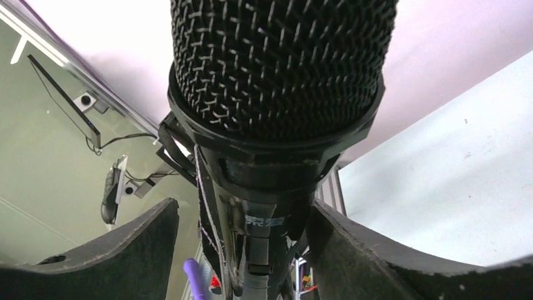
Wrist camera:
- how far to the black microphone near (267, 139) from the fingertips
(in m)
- 0.078 m.
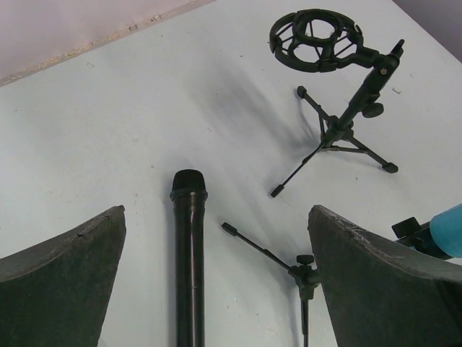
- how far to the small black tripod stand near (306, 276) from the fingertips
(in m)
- 0.265 m.
